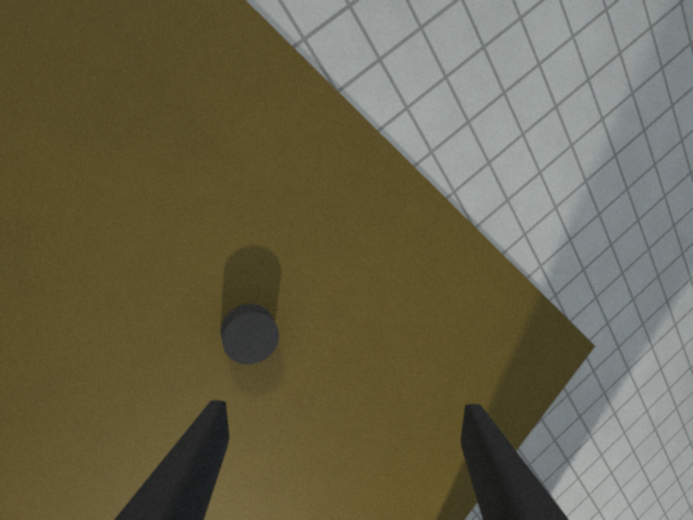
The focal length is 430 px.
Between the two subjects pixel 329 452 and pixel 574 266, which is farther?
pixel 574 266

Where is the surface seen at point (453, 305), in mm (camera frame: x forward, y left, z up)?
(247, -62, -27)

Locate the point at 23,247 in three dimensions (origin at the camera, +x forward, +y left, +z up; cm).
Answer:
(16.9, 12.8, 0.5)

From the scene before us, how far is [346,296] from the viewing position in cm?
22.2

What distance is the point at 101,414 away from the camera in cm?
19.5

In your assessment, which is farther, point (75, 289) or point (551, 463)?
point (551, 463)

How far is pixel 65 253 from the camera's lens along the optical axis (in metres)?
0.174

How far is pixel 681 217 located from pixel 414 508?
270mm

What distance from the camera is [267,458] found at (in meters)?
0.230

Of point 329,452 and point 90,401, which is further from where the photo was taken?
point 329,452

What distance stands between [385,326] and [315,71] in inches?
5.26

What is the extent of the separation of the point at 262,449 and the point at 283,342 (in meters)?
0.062

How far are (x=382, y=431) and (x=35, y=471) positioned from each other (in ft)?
0.566

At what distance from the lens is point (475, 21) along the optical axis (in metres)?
0.211

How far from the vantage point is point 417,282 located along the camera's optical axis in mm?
235

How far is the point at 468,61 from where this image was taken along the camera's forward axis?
0.703ft

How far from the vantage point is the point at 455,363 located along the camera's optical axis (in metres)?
0.259
